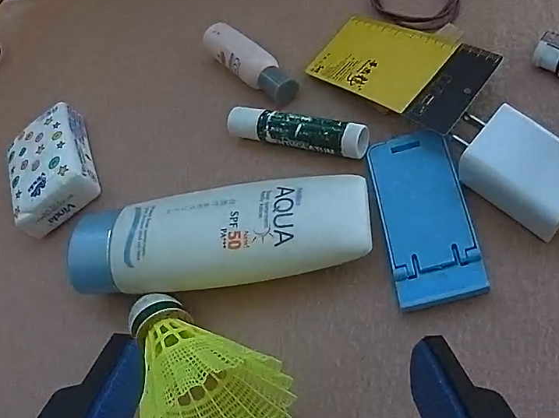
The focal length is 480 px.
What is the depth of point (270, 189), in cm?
19.8
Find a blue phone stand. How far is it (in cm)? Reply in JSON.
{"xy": [429, 217], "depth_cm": 18.7}
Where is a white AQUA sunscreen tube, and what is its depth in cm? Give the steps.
Position in the image: (226, 234)
Edge pixels: (212, 189), (226, 287)
Size in the image = √((226 − 212)² + (287 − 189)²) = 99 px
True size ≈ 4.2 cm
Distance = focal length × true size / size in the image = 480 × 4.2 / 99 = 20.4 cm
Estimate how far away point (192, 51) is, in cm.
29.3
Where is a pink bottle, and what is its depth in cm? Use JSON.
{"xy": [247, 59], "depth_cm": 24.4}
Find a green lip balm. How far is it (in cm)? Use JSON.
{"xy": [295, 131], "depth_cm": 21.7}
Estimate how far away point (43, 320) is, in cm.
24.6
